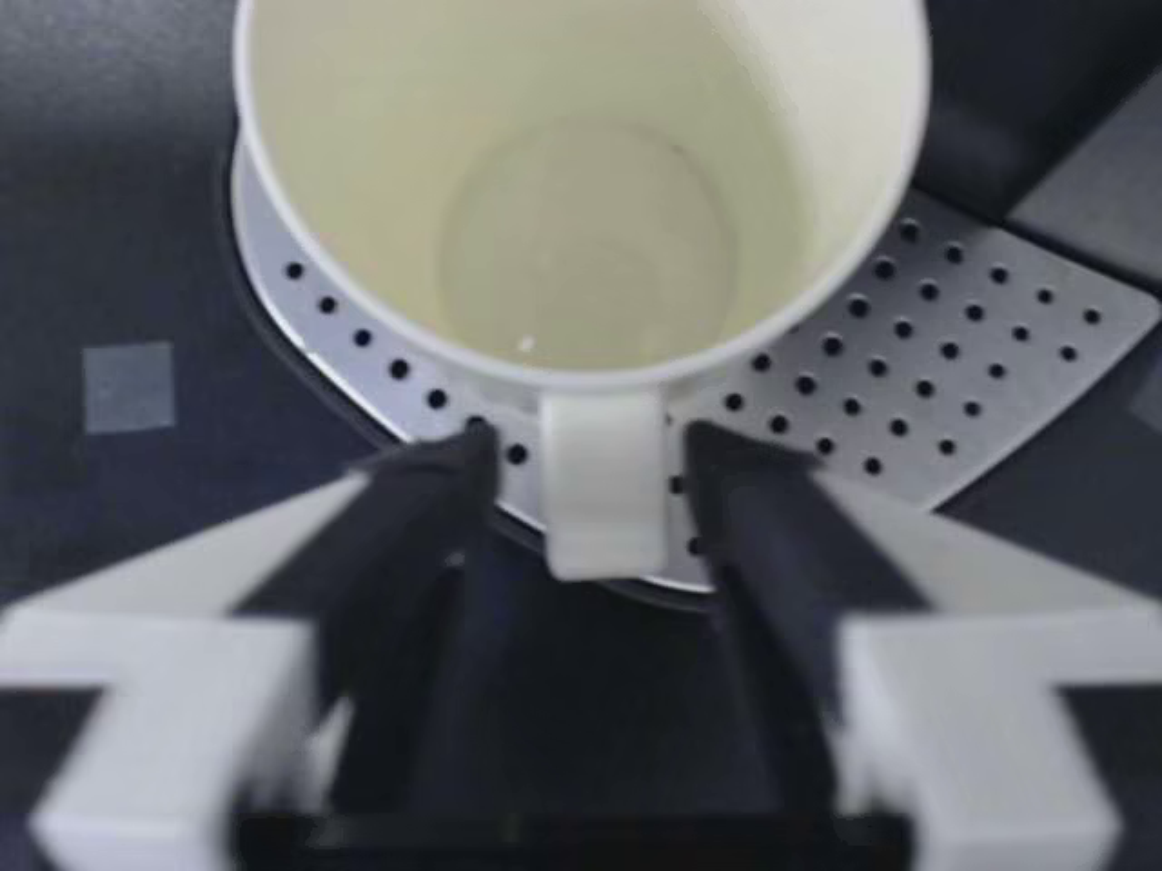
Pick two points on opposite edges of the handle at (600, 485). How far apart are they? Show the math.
Real size ≈ 1.4 cm
Opposite edges: (543, 487), (662, 484)
Apparent size = √((662 - 543)² + (487 - 484)²) = 119 px
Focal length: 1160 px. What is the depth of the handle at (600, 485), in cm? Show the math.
Distance from the camera = focal length × real size / apparent size = 1160 × 1.4 / 119 = 13.6 cm
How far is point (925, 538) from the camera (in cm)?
8.0
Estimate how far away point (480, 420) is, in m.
0.215
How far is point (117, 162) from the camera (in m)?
0.255
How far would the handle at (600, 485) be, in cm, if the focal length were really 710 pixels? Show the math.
Distance from the camera = focal length × real size / apparent size = 710 × 1.4 / 119 = 8.4 cm
